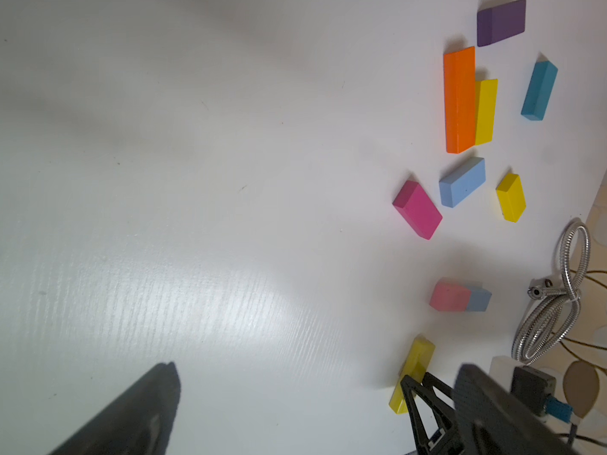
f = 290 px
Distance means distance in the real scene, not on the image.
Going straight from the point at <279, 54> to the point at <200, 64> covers 0.05 m.
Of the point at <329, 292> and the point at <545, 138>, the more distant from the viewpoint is the point at <545, 138>.
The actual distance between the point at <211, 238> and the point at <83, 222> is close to 0.07 m.
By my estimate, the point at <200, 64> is 0.17 m from the camera.
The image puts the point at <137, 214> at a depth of 0.18 m.
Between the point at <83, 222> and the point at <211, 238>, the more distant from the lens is the point at <211, 238>.
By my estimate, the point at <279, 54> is 0.19 m from the camera.
